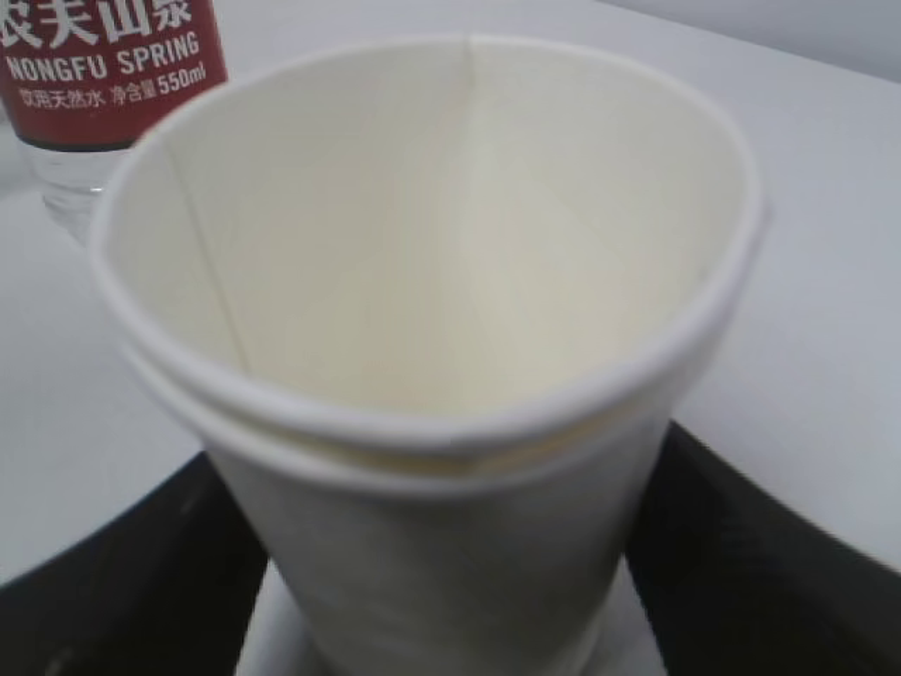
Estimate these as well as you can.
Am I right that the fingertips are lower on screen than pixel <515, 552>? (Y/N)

N.

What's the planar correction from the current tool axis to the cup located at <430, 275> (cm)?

Move 0.3 centimetres to the left and 2.7 centimetres up.

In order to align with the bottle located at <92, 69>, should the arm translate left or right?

The bottle located at <92, 69>? left.

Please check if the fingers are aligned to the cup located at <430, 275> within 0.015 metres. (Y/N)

N

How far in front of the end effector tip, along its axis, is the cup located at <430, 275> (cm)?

1.8 centimetres in the pointing direction.

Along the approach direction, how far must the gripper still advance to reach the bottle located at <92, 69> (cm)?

About 9.2 centimetres, forward only.

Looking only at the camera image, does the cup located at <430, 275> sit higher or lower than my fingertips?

The cup located at <430, 275> is higher in the camera image.

